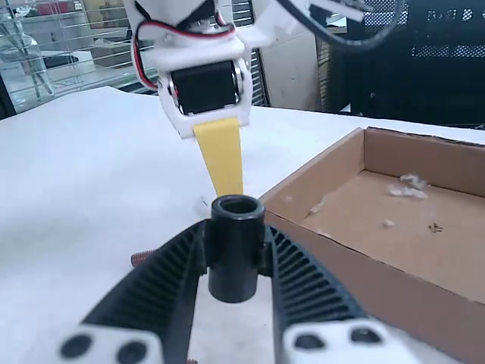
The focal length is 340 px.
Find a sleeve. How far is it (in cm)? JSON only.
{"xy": [236, 261], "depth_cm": 12.1}
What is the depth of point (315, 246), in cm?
19.0
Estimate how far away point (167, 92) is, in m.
0.172
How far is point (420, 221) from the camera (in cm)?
25.0
